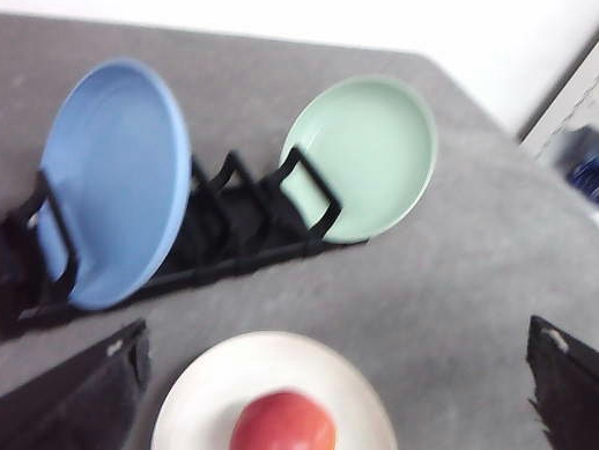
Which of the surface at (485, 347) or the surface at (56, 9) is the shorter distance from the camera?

The surface at (485, 347)

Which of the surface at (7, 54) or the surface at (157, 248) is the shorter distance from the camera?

The surface at (157, 248)

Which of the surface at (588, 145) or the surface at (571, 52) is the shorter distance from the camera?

The surface at (571, 52)

